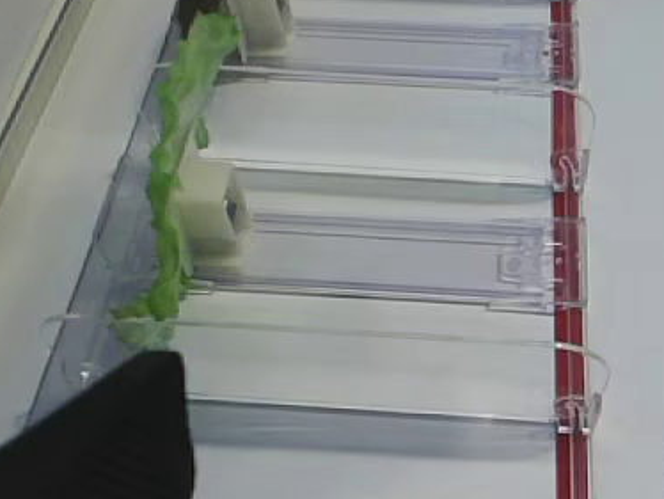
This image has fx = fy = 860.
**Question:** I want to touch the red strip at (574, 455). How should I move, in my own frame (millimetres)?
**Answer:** Right by 46 mm, down by 113 mm, forward by 136 mm.

